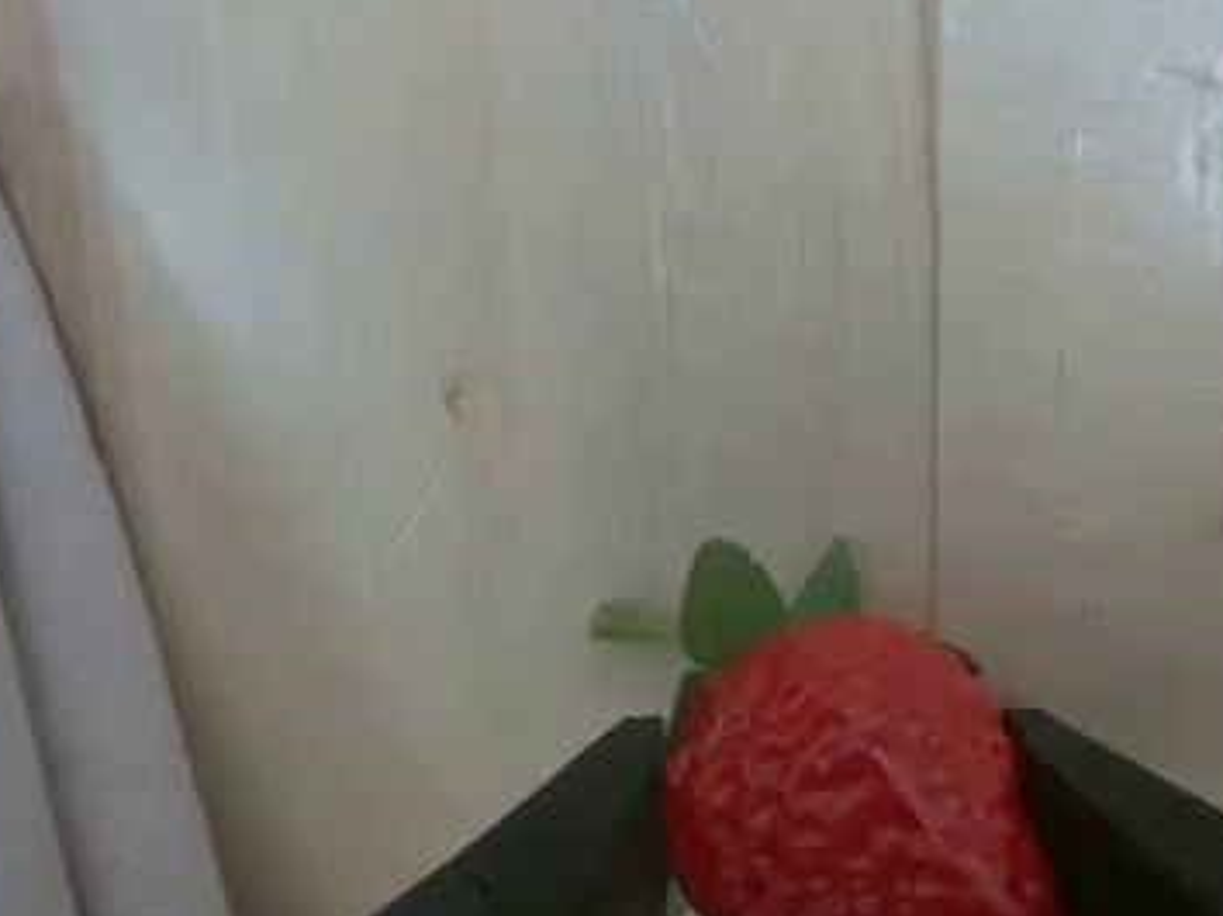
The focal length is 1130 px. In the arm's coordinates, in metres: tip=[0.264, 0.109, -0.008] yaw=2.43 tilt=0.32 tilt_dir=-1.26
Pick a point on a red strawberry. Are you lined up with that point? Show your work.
Red strawberry: at (855, 800)
Going straight down, the gripper lands at: (836, 756)
Offset right in the image ≈ 0.005 m
Offset up in the image ≈ 0.005 m, after correcting for the viewing angle (in raw pixels, the point is below the landing spot)
Image right, in the arm's axes = (cos(yaw), sin(yaw)) = (cos(2.43), sin(2.43)) = (-0.757, 0.653)
Image up, in the arm's axes = (-sin(yaw), cos(yaw)) = (-0.653, -0.757)
Move = offset right × image right + offset up × image up = 0.005 × (-0.757, 0.653) + 0.005 × (-0.653, -0.757) = (-0.007, -0.001) m
Goal = tip + move = (0.264, 0.109) + (-0.007, -0.001) = (0.257, 0.108) m
Distance to move = √((-0.007)² + (-0.001)²) = 0.007 m
Lined up (within 0.02 m)? 0.007 < 0.02, so yes
